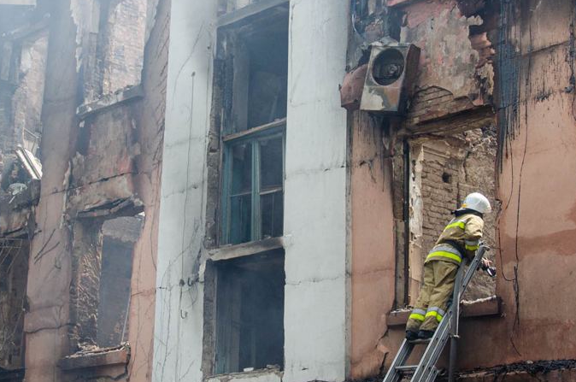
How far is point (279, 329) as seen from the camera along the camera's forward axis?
15041 millimetres

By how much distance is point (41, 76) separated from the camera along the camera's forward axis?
64.0 ft

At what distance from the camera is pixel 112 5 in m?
17.9

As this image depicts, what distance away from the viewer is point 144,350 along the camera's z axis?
49.2 feet

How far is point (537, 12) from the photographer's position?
11463 mm

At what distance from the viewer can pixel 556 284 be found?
423 inches

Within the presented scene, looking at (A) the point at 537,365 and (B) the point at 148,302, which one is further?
(B) the point at 148,302

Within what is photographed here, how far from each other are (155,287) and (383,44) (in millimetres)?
4511

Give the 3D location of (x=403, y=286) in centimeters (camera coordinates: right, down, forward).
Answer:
(116, 96, 1221)

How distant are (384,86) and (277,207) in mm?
2575

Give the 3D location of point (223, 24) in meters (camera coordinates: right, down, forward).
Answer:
(-0.81, -2.10, 15.17)

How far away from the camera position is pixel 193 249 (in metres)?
14.7

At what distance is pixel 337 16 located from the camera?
13.5m

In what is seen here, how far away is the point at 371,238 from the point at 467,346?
1.75 metres

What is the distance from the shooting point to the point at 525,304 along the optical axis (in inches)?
431

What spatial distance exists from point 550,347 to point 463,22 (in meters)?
3.43

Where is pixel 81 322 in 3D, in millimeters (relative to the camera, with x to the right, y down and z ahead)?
(-2798, 1785, 16360)

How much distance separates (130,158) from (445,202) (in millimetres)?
4909

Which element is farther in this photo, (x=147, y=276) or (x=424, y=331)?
(x=147, y=276)

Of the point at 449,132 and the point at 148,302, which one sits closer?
the point at 449,132

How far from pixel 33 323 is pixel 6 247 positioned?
189cm
